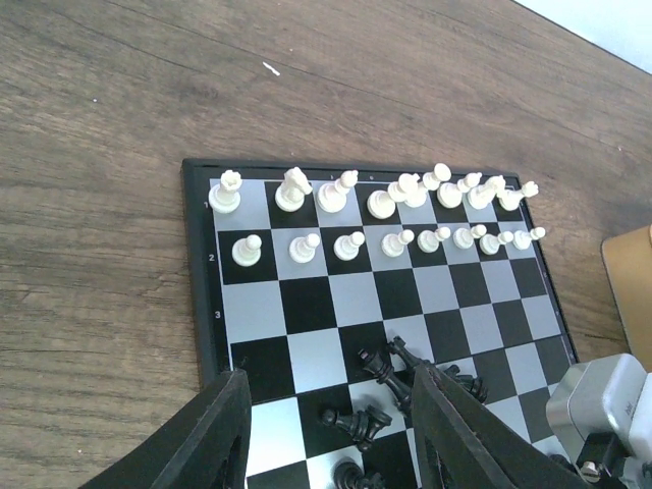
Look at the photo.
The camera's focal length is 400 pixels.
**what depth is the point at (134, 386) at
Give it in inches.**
approximately 7.9 in

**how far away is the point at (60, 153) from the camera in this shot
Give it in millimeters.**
approximately 221 mm

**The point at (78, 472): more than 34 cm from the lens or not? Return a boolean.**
false

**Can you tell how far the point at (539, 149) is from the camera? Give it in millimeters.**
approximately 405 mm

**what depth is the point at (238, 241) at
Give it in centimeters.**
approximately 22.3 cm

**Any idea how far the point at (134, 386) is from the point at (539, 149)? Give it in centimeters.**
approximately 41.1 cm

